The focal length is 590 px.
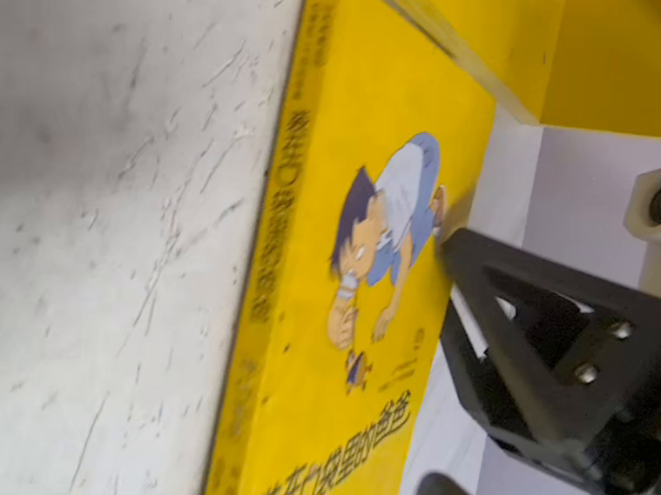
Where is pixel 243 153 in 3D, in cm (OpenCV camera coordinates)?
(-2.5, -2.4, 16.2)

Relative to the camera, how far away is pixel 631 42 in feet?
1.459

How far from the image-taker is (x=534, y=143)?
0.521m

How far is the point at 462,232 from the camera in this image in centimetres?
28.0

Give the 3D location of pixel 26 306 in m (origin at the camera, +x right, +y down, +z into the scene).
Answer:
(-0.059, 0.012, 0.106)

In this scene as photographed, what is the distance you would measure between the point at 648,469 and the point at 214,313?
0.174 meters

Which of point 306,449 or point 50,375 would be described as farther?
point 306,449

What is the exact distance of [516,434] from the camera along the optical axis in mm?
292

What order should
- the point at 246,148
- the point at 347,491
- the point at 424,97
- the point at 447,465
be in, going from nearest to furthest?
the point at 246,148
the point at 424,97
the point at 347,491
the point at 447,465

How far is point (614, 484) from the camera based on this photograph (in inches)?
10.43

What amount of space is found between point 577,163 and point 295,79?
465 millimetres

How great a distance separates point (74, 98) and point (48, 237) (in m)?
0.026

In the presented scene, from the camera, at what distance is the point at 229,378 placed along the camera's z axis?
17.9cm

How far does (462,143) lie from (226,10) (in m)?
0.163

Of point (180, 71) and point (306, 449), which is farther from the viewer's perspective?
point (306, 449)

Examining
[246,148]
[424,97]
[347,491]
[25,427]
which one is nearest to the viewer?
[25,427]

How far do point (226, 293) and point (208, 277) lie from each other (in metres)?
0.011

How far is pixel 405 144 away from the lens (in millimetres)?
230

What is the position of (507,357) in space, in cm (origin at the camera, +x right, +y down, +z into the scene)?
(6.3, 3.8, 26.6)

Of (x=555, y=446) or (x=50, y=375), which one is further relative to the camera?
(x=555, y=446)

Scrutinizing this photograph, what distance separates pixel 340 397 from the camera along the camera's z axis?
0.231m

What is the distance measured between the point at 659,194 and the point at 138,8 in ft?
0.918

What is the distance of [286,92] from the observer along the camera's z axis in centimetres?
17.5
